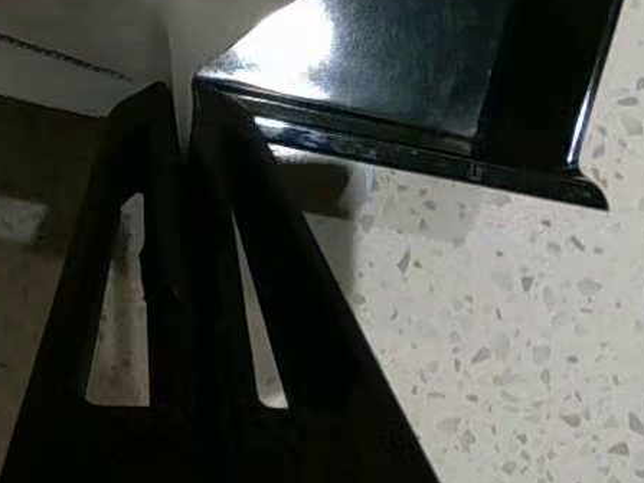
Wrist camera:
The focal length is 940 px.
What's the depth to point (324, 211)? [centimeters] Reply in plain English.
22.0 cm from the camera.
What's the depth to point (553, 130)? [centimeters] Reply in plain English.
18.2 cm from the camera.
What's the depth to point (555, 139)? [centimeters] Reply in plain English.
18.1 cm from the camera.
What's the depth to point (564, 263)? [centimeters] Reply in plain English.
23.2 cm from the camera.
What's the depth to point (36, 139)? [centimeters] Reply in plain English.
20.6 cm from the camera.
